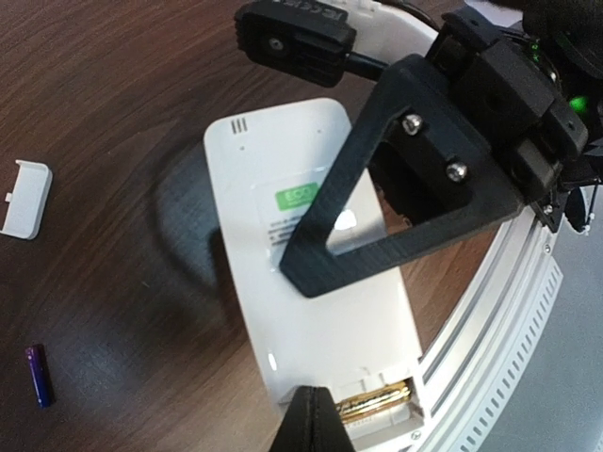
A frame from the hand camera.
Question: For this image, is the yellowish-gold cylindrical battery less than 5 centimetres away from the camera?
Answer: Nope.

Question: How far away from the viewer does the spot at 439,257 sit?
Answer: Close to 25.9 centimetres.

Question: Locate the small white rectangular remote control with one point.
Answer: 325,334

